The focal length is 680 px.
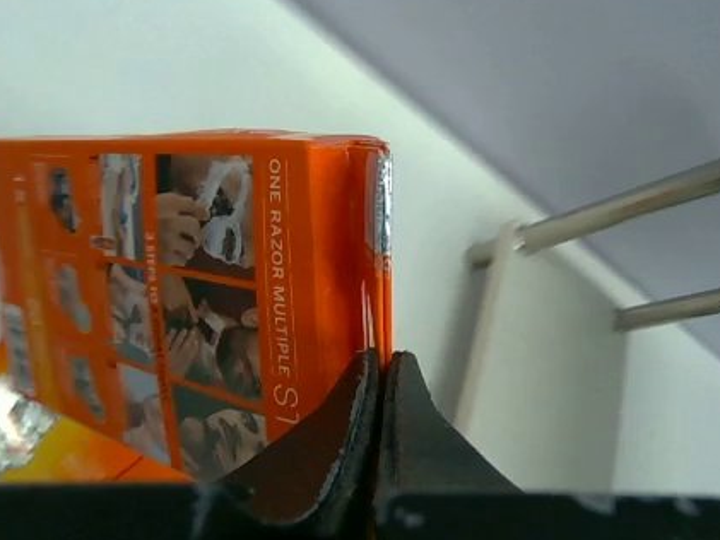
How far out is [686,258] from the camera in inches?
30.22

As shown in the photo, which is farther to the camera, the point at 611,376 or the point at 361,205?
the point at 611,376

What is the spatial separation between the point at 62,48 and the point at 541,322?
16.92 inches

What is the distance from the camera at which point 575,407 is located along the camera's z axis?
1.971ft

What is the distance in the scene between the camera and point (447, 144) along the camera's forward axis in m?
0.669

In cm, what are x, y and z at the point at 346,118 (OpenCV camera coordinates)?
(-1.1, -13.2, 59.5)

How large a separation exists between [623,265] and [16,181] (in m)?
0.729

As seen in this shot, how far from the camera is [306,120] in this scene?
0.567 meters

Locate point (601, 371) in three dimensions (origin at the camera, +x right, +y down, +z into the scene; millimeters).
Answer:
(236, 99, 638)

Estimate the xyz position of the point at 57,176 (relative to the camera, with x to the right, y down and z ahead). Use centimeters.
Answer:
(-9.2, -2.8, 21.4)

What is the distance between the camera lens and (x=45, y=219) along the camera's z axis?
22.3cm

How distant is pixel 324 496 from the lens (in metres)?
0.072

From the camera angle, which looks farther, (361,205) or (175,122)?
(175,122)

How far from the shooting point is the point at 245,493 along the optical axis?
0.072 meters

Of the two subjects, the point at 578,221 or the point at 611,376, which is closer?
the point at 578,221

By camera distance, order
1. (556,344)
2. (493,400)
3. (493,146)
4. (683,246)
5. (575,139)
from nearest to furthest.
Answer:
(493,400) → (556,344) → (575,139) → (493,146) → (683,246)

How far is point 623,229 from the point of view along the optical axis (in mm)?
749

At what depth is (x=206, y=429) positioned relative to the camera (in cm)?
18.5

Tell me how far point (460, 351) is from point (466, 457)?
1.771 feet

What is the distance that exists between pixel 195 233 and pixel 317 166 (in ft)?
0.146

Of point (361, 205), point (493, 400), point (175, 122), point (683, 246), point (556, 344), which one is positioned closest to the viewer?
point (361, 205)

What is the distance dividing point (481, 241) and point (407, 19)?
0.222 m

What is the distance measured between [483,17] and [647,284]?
0.451 m
